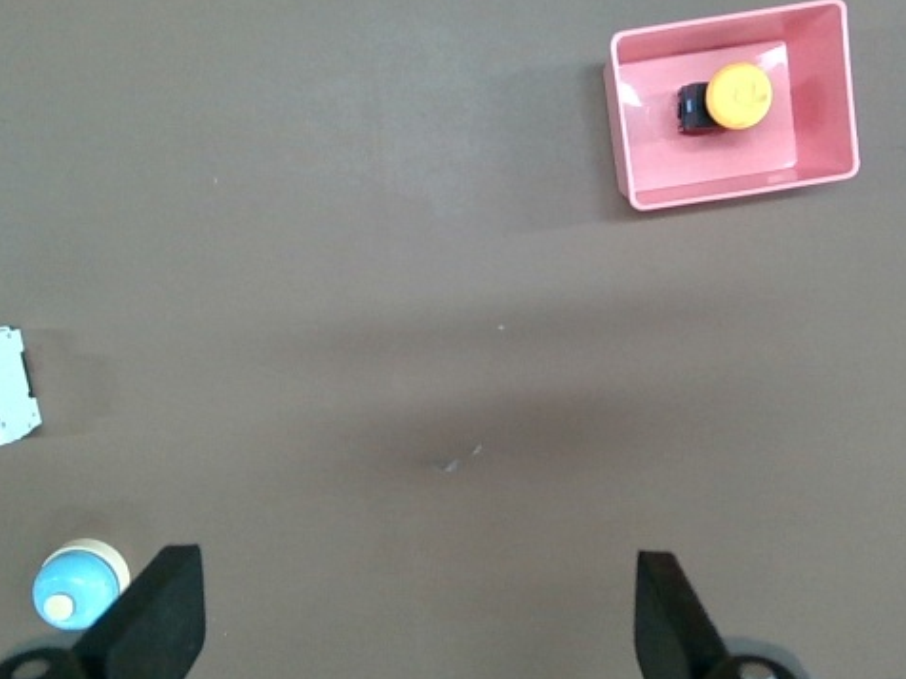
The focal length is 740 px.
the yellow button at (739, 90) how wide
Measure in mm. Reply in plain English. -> The real width of the yellow button at (739, 90) is roughly 39 mm.
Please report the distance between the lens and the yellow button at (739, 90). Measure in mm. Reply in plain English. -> From the viewpoint of this photo, the yellow button at (739, 90) is 436 mm away.
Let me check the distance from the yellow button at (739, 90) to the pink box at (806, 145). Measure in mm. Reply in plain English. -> The segment joining the yellow button at (739, 90) and the pink box at (806, 145) has a length of 103 mm.
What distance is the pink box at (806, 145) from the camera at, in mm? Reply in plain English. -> In this image, the depth of the pink box at (806, 145) is roughly 507 mm.
